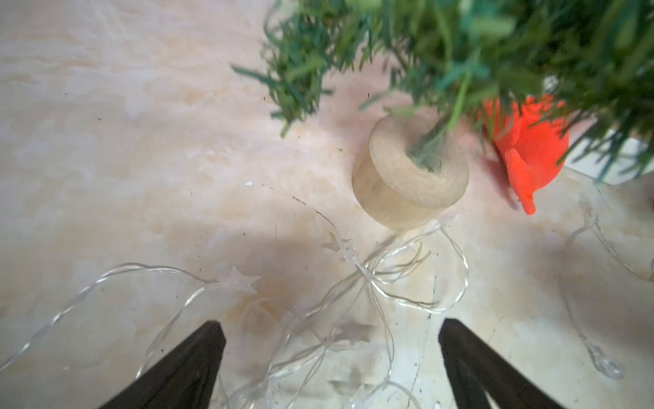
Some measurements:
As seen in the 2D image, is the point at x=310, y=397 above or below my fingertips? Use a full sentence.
In the 2D image, the point at x=310, y=397 is below the fingertips.
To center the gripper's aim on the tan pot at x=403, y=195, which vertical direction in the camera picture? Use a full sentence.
Per the wrist feed, pointing the jaws at the tan pot at x=403, y=195 needs a move up.
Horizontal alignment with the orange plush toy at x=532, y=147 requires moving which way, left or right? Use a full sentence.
Measured against the claw, the orange plush toy at x=532, y=147 lies right.
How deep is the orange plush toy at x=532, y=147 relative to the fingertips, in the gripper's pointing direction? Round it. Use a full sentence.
Counting only the direction the gripper points, the orange plush toy at x=532, y=147 is ahead of the jaw tips by 19 centimeters.
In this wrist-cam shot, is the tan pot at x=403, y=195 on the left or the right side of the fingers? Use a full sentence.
Compared with the jaws, the tan pot at x=403, y=195 is off to the right.
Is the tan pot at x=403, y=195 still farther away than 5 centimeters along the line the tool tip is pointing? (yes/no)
yes
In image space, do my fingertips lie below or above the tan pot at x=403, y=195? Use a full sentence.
The fingertips appear below the tan pot at x=403, y=195 in the photo.
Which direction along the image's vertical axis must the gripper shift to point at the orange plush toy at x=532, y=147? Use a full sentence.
In the camera picture, the vertical way to aim at the orange plush toy at x=532, y=147 is up.
